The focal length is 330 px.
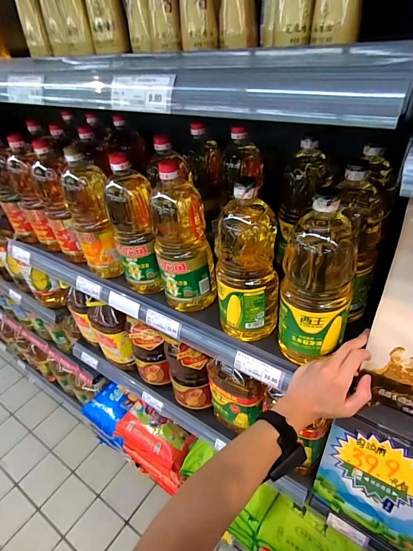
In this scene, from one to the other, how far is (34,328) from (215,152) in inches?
52.59

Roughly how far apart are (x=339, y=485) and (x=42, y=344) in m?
1.499

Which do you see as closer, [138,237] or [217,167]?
[138,237]

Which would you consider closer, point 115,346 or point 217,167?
point 217,167

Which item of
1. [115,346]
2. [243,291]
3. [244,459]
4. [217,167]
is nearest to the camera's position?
[244,459]

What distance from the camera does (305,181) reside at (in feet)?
2.158

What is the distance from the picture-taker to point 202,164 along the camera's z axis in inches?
31.33

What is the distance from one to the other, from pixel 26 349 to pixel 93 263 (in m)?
1.386

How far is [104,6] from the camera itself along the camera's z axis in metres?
0.478

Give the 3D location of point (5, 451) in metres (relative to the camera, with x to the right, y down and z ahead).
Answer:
(-1.081, 0.953, 1.771)

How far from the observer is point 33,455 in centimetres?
173.0

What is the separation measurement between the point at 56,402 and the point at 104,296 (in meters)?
1.500

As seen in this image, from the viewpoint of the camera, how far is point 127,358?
43.15 inches

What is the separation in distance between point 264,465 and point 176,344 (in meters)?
0.486

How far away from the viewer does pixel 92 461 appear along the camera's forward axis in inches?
65.88

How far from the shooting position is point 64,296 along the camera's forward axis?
1.157 meters

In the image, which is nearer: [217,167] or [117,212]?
[117,212]

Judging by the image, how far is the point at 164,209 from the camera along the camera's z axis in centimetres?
56.8

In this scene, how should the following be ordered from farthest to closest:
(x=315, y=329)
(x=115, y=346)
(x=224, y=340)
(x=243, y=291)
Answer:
(x=115, y=346) > (x=224, y=340) > (x=243, y=291) > (x=315, y=329)

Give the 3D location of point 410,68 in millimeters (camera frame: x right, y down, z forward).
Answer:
(153, -153, 254)

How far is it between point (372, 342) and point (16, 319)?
1.753 metres

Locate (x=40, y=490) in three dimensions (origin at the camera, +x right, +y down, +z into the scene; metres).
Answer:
(-0.820, 1.065, 1.597)

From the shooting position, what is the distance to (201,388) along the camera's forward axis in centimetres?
94.0
